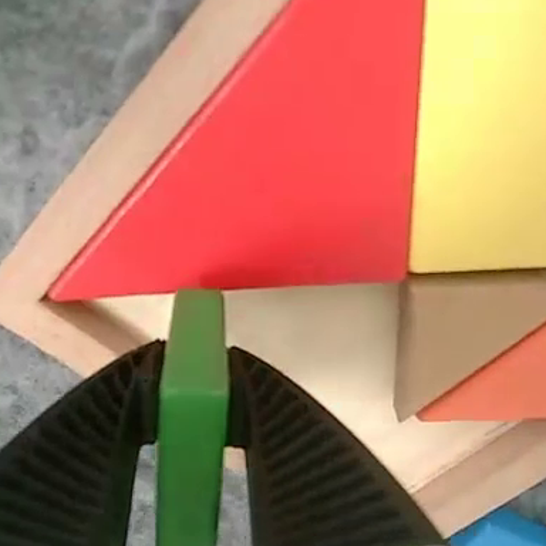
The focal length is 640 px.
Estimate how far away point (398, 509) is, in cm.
8.6
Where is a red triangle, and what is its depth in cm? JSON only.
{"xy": [282, 188], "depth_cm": 11.9}
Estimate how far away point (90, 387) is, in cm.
10.7
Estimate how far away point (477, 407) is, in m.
0.14
